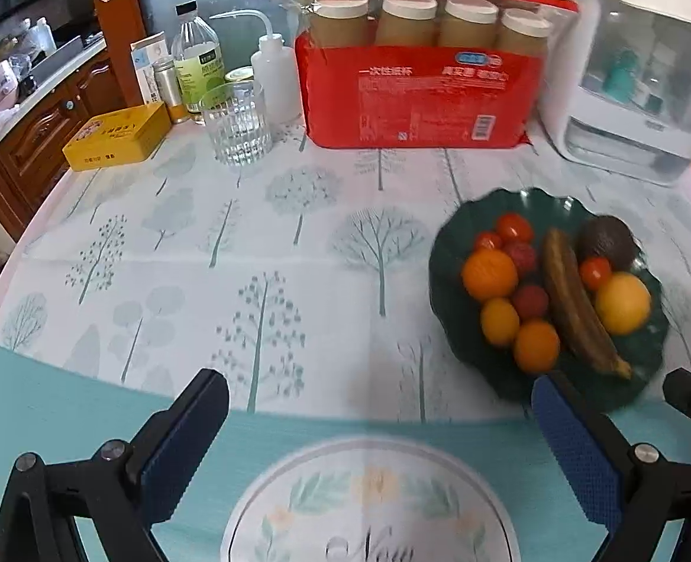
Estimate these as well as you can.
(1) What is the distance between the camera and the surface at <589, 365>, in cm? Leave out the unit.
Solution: 23.1
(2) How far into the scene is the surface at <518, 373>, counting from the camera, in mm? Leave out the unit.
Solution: 245
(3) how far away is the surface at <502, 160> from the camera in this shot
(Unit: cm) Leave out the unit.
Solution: 41.3
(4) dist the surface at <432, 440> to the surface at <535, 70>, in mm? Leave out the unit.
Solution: 393
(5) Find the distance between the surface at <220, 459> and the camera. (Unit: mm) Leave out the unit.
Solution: 235
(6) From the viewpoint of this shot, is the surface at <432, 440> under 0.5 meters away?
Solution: Yep
